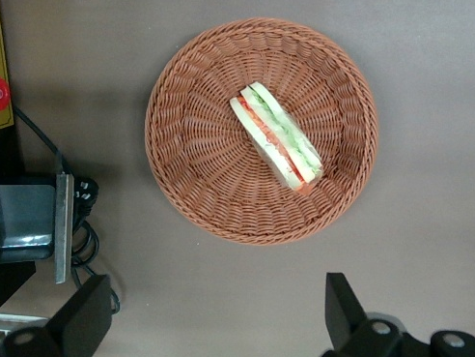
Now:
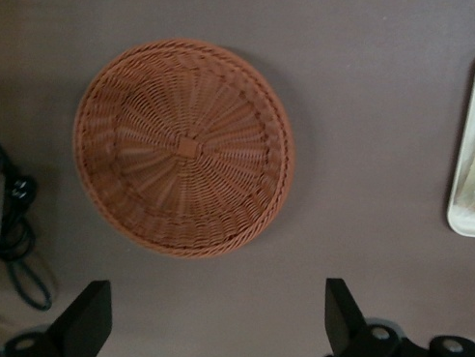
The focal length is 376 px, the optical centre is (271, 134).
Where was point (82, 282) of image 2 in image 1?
[151, 282]
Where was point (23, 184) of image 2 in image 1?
[86, 185]
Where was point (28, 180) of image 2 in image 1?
[90, 181]
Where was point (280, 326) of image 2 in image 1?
hidden
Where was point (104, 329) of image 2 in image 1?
on the gripper
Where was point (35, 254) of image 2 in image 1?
[99, 258]
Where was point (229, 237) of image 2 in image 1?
[311, 219]
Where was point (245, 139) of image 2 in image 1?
[320, 119]
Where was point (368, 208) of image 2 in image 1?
[441, 178]
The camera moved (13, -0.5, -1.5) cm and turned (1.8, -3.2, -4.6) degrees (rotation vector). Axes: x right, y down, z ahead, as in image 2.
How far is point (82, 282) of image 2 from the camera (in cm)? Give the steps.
In image 1: (151, 282)
Lens distortion: small
Corrected for the turn = (151, 282) rotated by (-1.8, 3.2, 4.6) degrees = (161, 284)
Disparity in x = 161 − 82 = 79 px
Pixels from centre = 161 − 271 = -110 px
Depth = (focal length × move right − pixels from centre × move ahead) ÷ disparity = (376 × 13 − (-110) × (-1.5)) ÷ 79 = (4888 − 165) ÷ 79 = 4723 ÷ 79 = 59.8 cm
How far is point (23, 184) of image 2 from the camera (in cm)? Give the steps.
In image 1: (86, 185)
Lens distortion: small
Corrected for the turn = (86, 185) rotated by (-1.8, 3.2, 4.6) degrees = (107, 182)
Disparity in x = 107 − 23 = 84 px
Pixels from centre = 107 − 271 = -164 px
Depth = (focal length × move right − pixels from centre × move ahead) ÷ disparity = (376 × 13 − (-164) × (-1.5)) ÷ 84 = (4888 − 246) ÷ 84 = 4642 ÷ 84 = 55.3 cm
